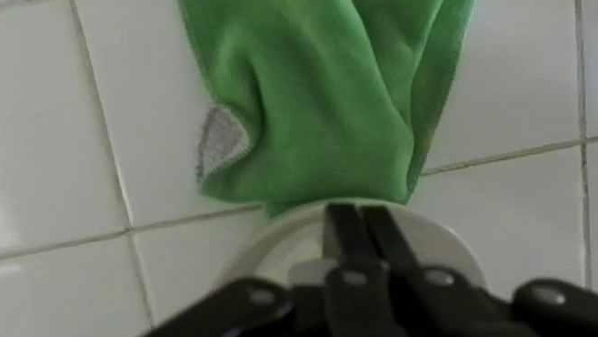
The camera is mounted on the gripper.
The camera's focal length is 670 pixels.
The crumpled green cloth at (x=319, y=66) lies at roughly 0.28 m from the camera.
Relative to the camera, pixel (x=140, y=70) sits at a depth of 0.29 m.
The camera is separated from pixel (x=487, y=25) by 0.31 m.
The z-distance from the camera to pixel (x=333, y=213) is 0.16 m.
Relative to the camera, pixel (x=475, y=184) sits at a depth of 0.33 m.
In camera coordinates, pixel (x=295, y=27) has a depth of 0.28 m.
